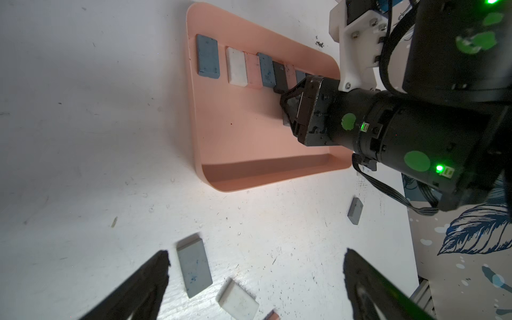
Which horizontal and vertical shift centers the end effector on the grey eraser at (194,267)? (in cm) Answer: left by 6 / down by 8
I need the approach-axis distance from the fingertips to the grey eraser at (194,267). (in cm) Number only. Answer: 5
